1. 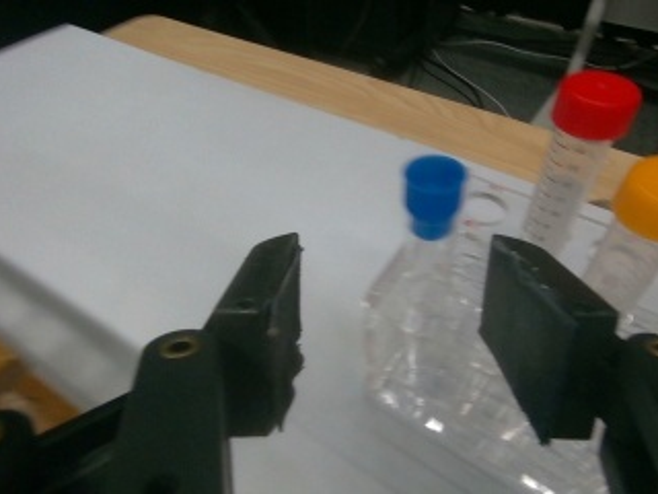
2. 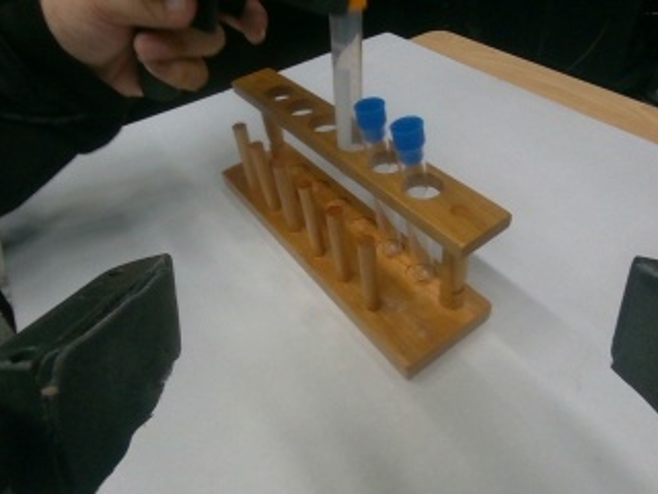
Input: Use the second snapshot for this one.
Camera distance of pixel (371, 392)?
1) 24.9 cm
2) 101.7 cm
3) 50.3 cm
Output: 1
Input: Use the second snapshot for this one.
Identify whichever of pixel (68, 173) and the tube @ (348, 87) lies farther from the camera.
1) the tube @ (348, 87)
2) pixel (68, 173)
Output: 2
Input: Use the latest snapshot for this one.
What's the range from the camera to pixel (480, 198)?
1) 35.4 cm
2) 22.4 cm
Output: 2
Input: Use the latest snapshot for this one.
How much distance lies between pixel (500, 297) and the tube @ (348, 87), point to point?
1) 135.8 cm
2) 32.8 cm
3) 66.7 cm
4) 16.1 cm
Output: 4
